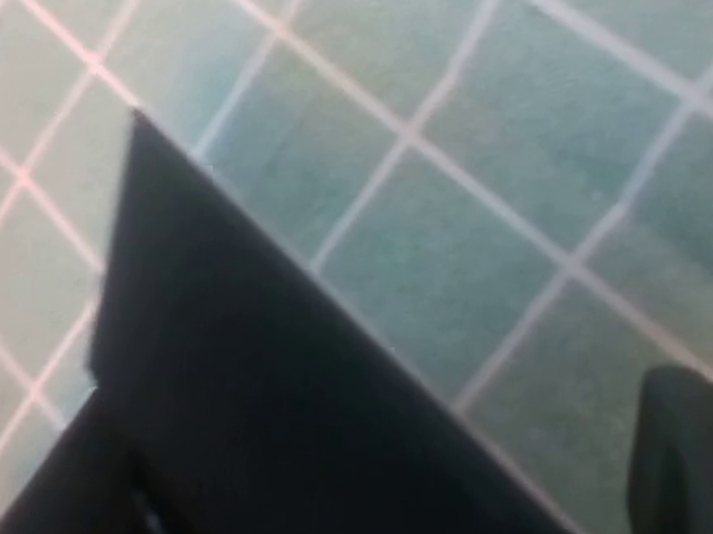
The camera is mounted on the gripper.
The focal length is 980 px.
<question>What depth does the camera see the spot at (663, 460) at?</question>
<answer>10.6 centimeters</answer>
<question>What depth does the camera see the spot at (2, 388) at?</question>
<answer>30.6 centimeters</answer>
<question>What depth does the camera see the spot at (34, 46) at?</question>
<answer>31.8 centimeters</answer>
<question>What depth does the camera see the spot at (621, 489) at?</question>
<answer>20.9 centimeters</answer>
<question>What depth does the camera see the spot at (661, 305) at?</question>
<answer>21.3 centimeters</answer>
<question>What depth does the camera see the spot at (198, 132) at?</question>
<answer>28.4 centimeters</answer>
